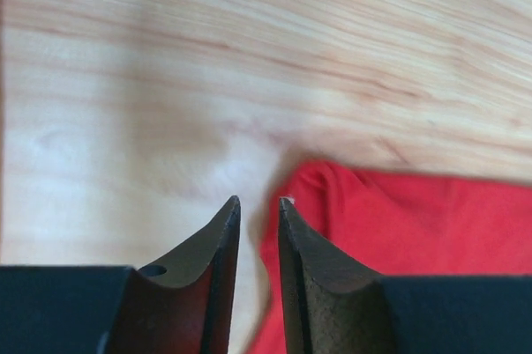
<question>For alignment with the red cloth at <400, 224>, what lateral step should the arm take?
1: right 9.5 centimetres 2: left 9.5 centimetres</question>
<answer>1</answer>
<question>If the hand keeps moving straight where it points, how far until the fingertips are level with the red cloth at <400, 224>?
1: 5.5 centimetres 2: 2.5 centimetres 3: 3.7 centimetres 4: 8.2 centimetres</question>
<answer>3</answer>
